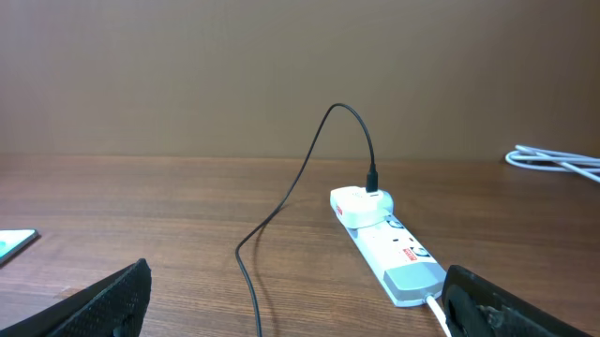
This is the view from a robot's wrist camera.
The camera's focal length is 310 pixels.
How far forward, along the gripper's axis, is the strip at (389, 244) from the tips of the jaws? Use millimetres.
204
Would the hand remain short of the black plug at (372, 180) following a 410mm forward move along its axis? True or false?
False
